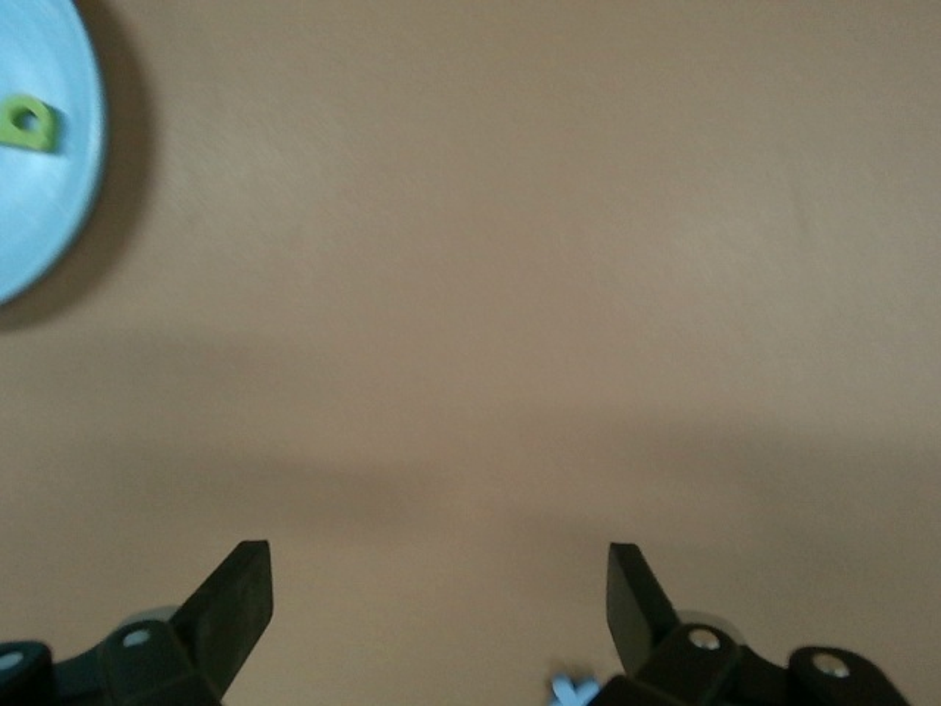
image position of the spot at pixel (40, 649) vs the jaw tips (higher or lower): lower
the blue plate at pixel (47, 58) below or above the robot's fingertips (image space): above
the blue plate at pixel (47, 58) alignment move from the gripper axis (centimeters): 19.3 to the left, then 19.5 up
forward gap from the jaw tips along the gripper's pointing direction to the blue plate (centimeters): 12.2
